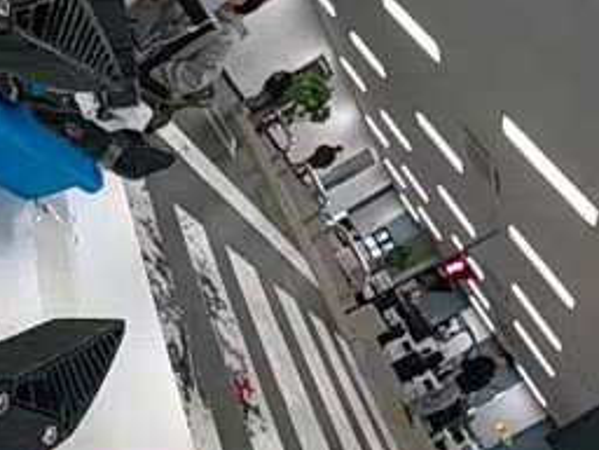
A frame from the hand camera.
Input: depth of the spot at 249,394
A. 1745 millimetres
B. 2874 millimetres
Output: B. 2874 millimetres
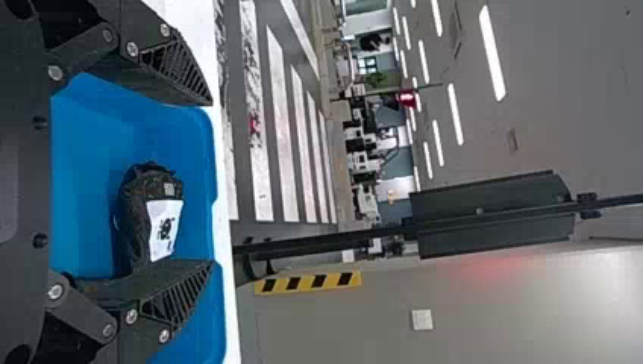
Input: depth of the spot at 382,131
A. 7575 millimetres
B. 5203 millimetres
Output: A. 7575 millimetres
